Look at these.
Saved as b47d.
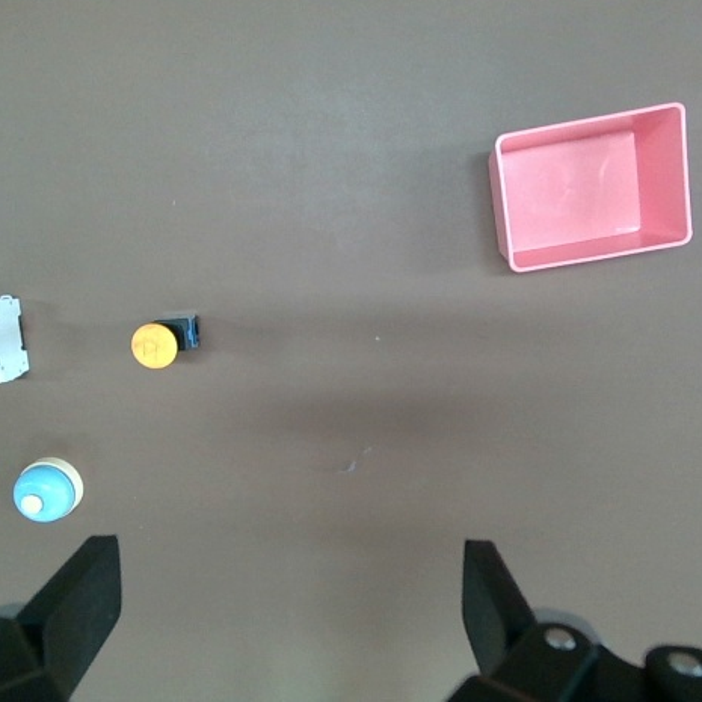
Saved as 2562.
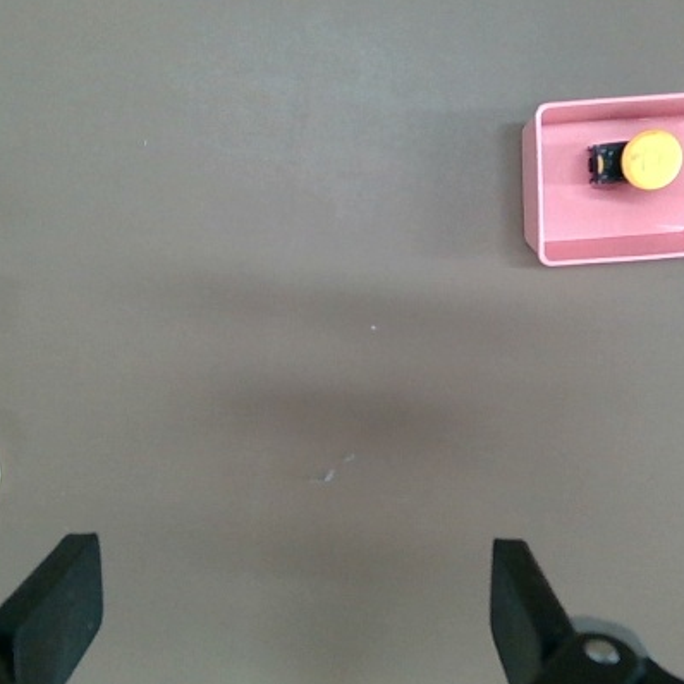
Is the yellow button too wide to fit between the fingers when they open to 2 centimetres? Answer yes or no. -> yes
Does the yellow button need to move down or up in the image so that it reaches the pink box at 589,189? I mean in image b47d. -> up
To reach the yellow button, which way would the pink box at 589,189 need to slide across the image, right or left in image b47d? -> left
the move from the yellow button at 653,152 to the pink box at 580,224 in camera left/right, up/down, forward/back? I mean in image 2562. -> left by 1.7 centimetres / down by 3.5 centimetres / forward by 8.9 centimetres
